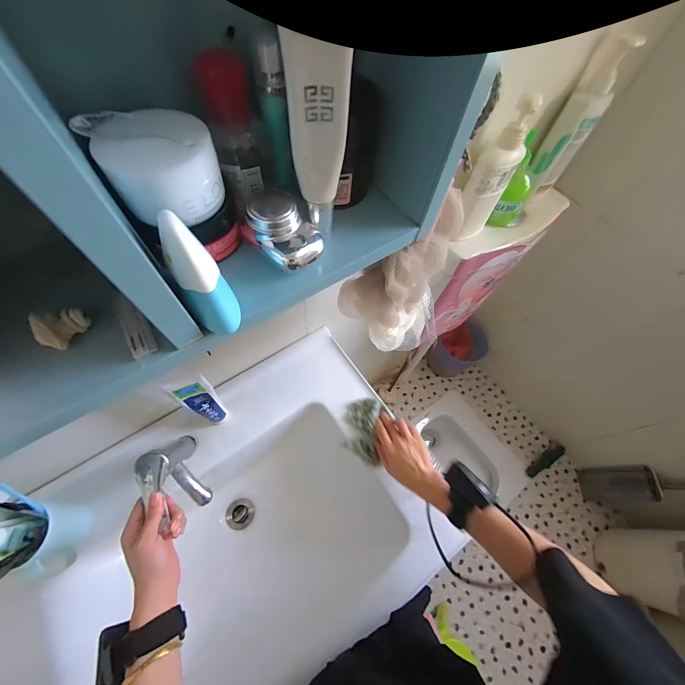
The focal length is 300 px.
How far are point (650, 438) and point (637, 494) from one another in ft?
0.702

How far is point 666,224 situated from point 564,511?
1.139 metres

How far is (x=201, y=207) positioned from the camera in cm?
18.8

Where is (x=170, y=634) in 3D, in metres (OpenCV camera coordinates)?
(-0.196, 0.334, 0.343)

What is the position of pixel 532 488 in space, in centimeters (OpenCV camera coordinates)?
(83.7, 64.2, 132.0)

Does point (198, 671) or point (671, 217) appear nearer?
point (198, 671)

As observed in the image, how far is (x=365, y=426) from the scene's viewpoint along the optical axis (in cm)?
58.2

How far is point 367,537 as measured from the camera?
582mm

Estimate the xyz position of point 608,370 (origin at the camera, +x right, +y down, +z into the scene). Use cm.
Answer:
(105.4, 11.1, 119.0)

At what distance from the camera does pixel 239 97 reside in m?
0.202

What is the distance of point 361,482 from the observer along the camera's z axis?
0.627 meters

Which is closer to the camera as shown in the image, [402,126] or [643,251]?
[402,126]

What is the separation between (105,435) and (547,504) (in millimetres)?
1590

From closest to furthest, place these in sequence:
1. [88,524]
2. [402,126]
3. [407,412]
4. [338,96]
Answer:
1. [338,96]
2. [402,126]
3. [88,524]
4. [407,412]

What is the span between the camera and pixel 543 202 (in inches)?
27.03

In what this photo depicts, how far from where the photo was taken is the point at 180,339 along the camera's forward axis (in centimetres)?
19.1

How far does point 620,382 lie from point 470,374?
1.870 ft

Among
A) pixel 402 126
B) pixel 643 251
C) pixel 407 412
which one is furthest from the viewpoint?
pixel 407 412

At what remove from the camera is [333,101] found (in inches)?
6.75

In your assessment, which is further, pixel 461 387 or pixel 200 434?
pixel 461 387

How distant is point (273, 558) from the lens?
23.77 inches

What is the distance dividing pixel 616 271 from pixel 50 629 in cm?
154.5

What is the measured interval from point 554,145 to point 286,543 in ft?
3.151
